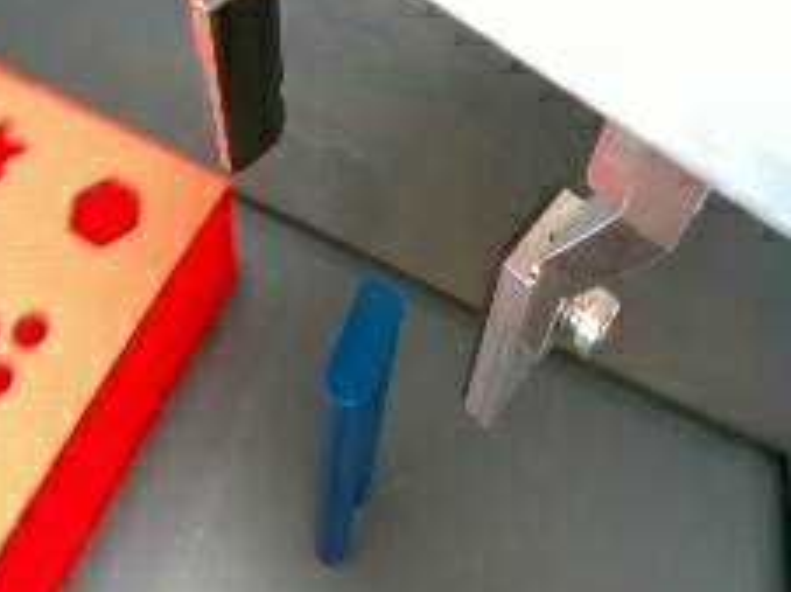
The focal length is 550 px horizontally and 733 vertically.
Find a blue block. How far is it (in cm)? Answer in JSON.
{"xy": [358, 366], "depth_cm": 16.4}
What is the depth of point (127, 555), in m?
0.235
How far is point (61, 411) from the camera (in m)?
0.208
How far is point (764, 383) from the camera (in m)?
0.265
